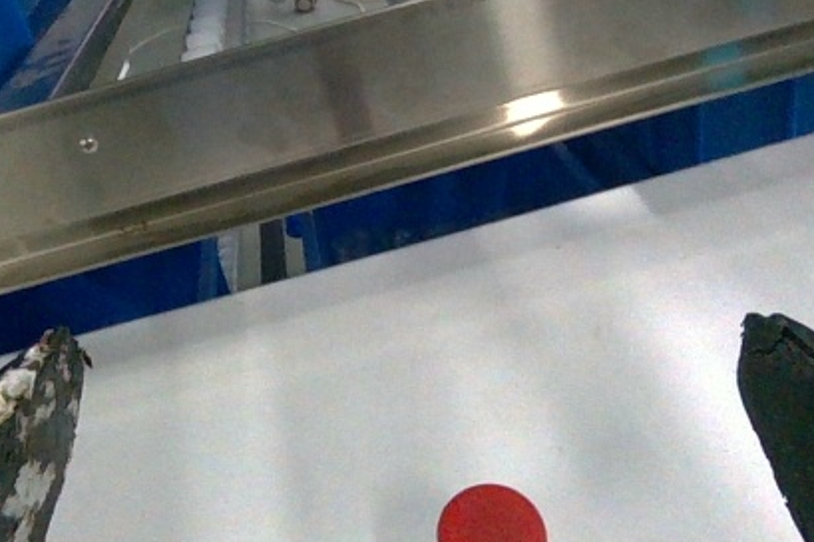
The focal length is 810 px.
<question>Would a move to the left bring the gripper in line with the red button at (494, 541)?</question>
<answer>no</answer>
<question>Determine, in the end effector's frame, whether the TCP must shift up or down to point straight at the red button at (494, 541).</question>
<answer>down</answer>
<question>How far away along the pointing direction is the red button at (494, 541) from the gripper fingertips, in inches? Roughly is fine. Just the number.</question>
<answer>4</answer>
